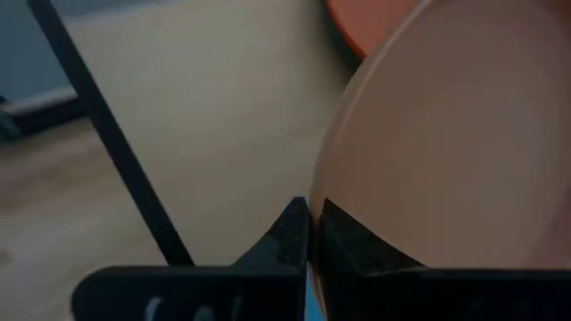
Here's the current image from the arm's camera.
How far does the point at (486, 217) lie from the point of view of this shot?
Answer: 142 millimetres
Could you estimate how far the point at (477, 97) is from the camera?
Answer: 126 millimetres
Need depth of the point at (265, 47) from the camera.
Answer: 237 millimetres
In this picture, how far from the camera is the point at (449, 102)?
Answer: 122 millimetres
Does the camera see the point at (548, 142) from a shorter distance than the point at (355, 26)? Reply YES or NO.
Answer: YES
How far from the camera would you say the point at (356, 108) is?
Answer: 109 millimetres
